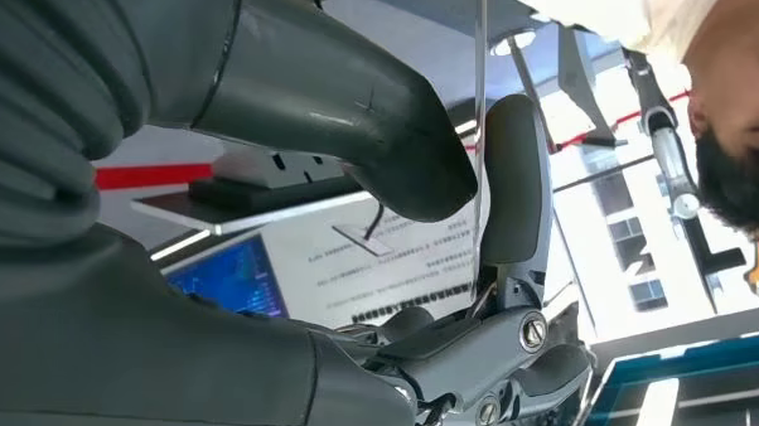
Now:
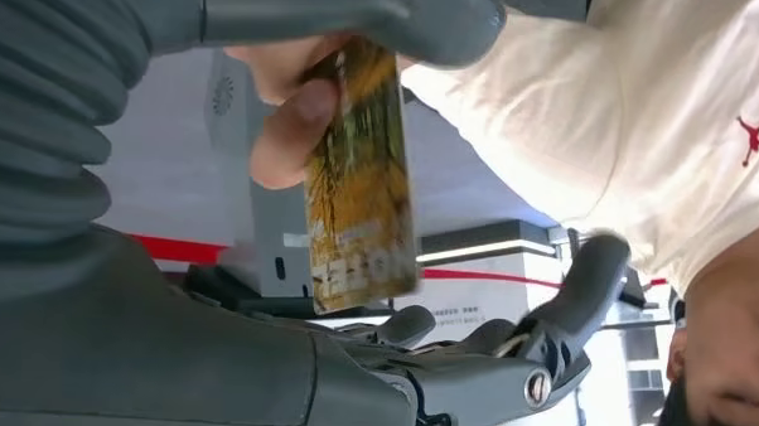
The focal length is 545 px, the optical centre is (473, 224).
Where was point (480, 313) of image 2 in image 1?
hidden
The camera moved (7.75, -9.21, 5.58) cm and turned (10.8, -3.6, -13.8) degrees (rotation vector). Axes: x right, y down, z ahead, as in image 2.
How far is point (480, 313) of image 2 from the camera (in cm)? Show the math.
In image 1: hidden, so can't triangulate
Estimated depth ≈ 534.1 cm
